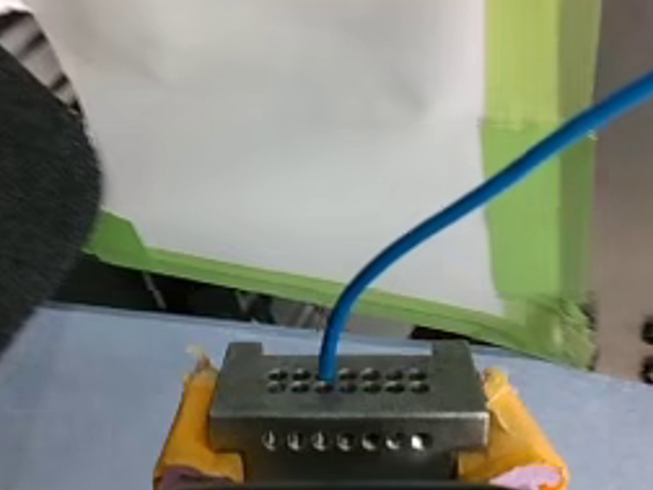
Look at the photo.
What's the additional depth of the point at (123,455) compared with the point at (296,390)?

around 47.7 cm

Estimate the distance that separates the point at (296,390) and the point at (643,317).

around 27.8 cm

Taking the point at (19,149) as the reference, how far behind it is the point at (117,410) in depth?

around 11.8 cm

